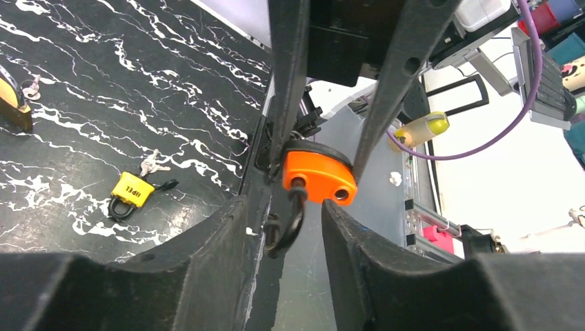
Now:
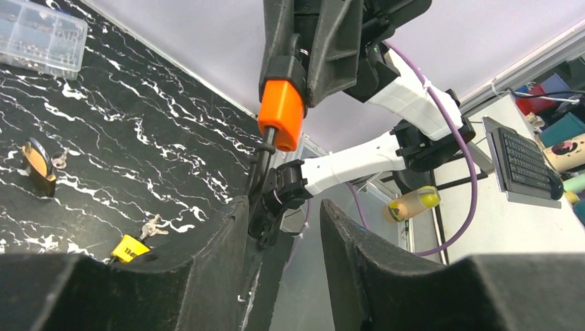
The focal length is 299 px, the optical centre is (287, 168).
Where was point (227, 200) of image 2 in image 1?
[229, 132]
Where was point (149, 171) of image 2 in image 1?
[139, 101]
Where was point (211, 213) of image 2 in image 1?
[214, 147]
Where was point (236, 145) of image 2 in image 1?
[233, 71]
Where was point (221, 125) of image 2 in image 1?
[214, 47]
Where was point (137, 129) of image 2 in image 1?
[118, 52]
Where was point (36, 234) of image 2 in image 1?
[20, 176]
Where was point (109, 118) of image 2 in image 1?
[82, 38]
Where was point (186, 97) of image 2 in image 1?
[171, 14]
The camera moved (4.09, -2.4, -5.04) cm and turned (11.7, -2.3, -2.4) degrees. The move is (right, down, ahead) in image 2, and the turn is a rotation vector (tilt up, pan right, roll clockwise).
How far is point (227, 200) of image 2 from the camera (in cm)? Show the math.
Same point in image 1: (229, 132)
Lens distortion: small
Corrected for the turn = (229, 132) rotated by (-11.7, 2.3, 2.4) degrees = (242, 191)
Parallax in x = 242 - 227 = 15 px
Pixels from centre = 242 - 287 = -45 px
Depth = (focal length * move right - pixels from centre * move ahead) / parallax = (299 * 4.09 - (-45) * (-5.04)) / 15 = (1222.91 - 226.8) / 15 = 996.11 / 15 = 66.4 cm
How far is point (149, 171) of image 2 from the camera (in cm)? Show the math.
Same point in image 1: (139, 101)
Lens distortion: small
Corrected for the turn = (139, 101) rotated by (-11.7, 2.3, 2.4) degrees = (159, 158)
Parallax in y = 158 - 171 = -13 px
Pixels from centre = 158 - 168 = -10 px
Depth = (focal length * move down - pixels from centre * move ahead) / parallax = (299 * (-2.4) - (-10) * (-5.04)) / (-13) = (-717.6 - 50.4) / (-13) = -768 / (-13) = 59.1 cm
